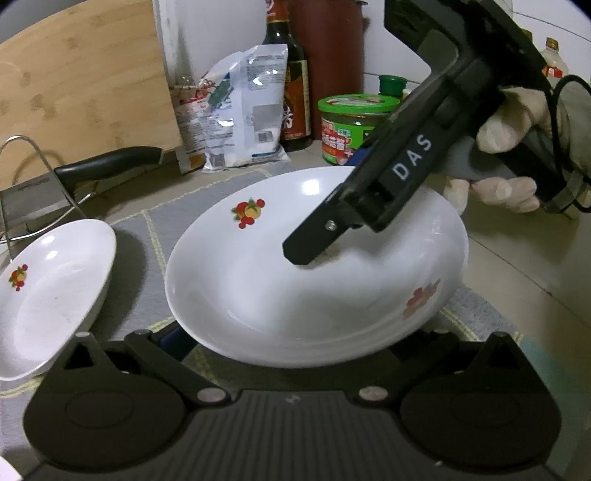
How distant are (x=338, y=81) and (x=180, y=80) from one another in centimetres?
23.0

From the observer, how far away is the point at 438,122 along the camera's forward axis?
0.283 feet

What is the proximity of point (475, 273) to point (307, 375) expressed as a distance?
5.79 inches

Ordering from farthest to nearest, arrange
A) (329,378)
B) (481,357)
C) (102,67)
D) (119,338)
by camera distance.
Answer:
(102,67)
(119,338)
(329,378)
(481,357)

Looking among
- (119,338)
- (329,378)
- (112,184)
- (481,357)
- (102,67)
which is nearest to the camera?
(481,357)

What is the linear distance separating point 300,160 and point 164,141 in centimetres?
17.3

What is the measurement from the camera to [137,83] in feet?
0.793

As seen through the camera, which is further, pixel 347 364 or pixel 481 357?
pixel 347 364

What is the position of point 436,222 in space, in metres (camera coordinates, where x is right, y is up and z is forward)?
(0.082, 0.014, 0.145)

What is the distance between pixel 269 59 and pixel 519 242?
34.1cm

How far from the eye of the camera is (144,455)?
0.037m

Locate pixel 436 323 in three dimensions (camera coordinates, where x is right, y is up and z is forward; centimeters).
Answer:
(8.8, -4.7, 15.1)

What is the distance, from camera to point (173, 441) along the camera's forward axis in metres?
0.043

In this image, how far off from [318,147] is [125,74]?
279 millimetres

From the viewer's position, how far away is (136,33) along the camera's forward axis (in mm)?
216

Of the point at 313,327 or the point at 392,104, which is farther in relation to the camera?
the point at 392,104

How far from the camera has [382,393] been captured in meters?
0.062

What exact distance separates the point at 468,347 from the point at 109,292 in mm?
240

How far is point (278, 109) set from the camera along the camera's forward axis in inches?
12.20

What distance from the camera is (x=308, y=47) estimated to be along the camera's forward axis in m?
0.308

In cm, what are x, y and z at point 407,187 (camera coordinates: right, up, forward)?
(4.0, 2.1, 9.2)

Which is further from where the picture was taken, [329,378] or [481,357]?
[329,378]

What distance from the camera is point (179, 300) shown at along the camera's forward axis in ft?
0.410
